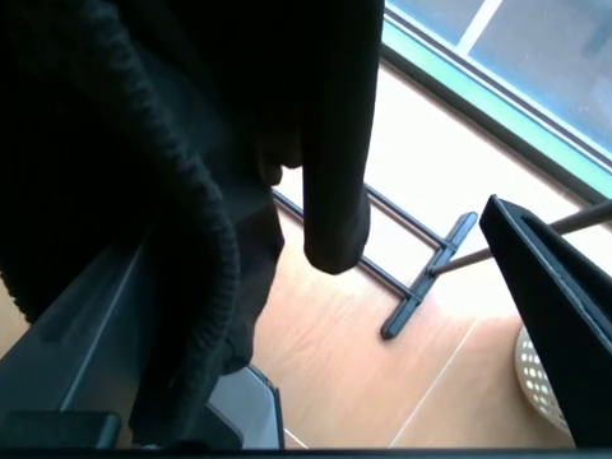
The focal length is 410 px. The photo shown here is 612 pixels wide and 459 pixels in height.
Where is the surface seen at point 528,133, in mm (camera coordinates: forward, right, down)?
(1130, 608, -263)

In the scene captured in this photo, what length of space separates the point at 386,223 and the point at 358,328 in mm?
285

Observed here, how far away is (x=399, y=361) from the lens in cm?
104.1

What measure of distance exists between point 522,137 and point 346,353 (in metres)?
0.752

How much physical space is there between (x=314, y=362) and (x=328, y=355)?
0.040 metres

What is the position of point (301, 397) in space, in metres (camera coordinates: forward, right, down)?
(1.011, -0.012, 0.412)

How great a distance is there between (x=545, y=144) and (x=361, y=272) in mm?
614

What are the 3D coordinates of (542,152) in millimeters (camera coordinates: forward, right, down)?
(1119, 640, -209)

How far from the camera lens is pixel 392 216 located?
1.111 meters

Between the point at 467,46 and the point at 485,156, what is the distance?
303 millimetres

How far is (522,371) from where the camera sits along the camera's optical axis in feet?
3.266

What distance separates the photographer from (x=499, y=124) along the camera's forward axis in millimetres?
1139

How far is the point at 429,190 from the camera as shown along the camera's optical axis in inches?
44.60

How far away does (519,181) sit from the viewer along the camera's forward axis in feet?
3.799

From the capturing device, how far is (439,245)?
1.095 m

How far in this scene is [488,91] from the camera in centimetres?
115.6

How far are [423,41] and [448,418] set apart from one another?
1019 millimetres

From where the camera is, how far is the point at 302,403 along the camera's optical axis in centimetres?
100.8
